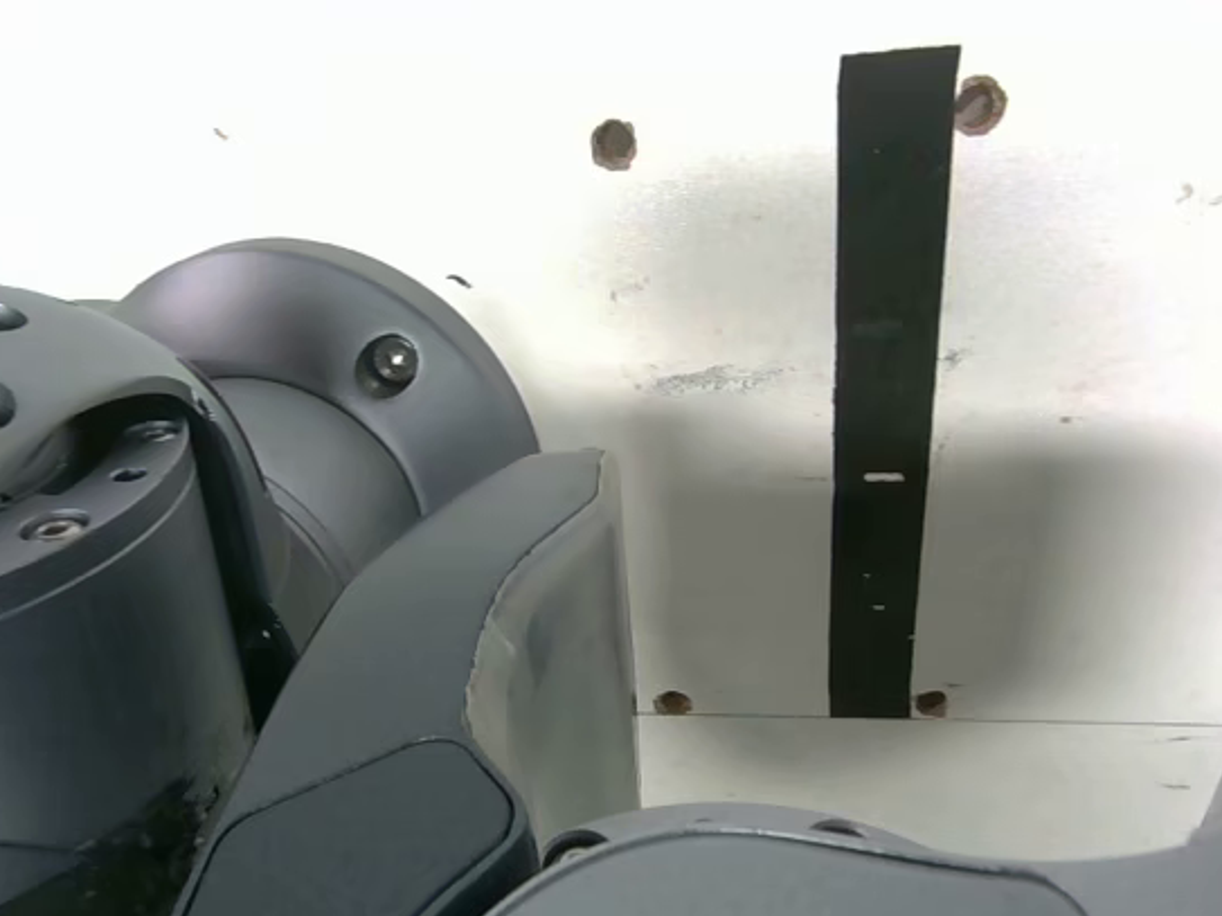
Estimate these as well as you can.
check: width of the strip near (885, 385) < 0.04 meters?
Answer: Yes.
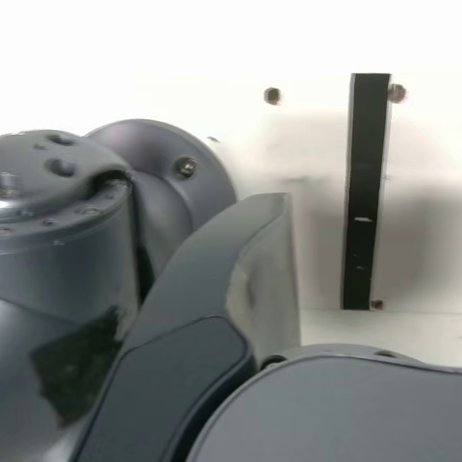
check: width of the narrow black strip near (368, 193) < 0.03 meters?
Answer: Yes.
